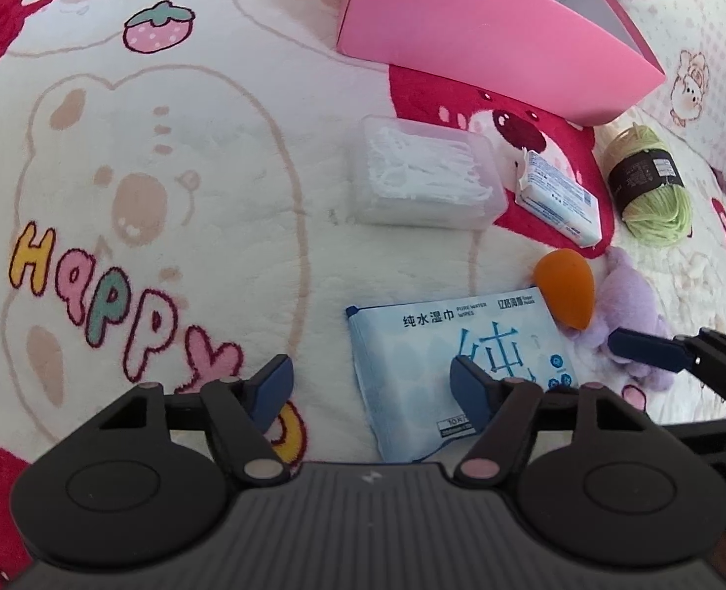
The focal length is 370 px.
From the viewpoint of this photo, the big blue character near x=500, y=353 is 175 millimetres away.
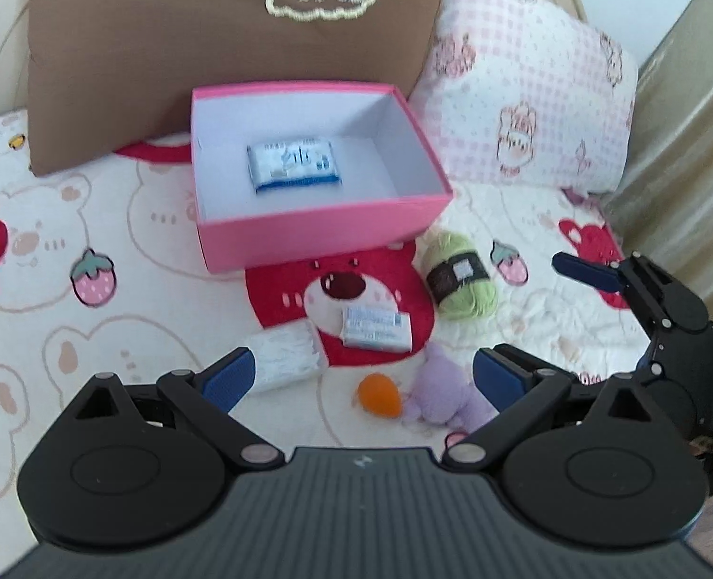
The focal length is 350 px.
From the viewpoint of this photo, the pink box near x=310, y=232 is 362 millimetres away.
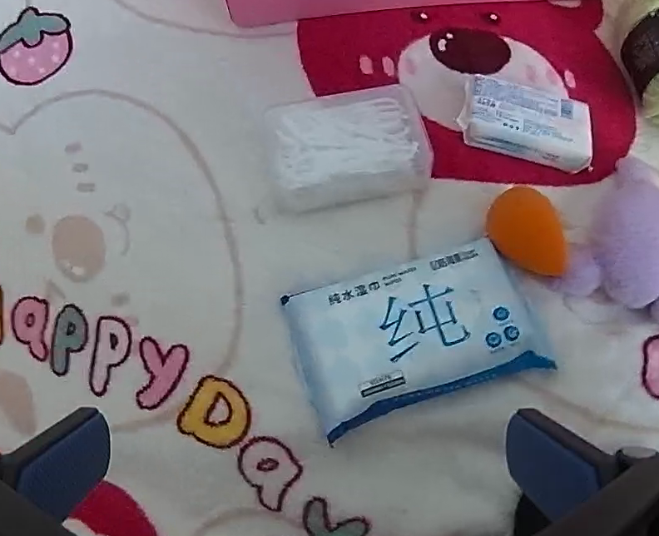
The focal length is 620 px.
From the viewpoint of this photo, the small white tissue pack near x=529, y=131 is 349 millimetres away.
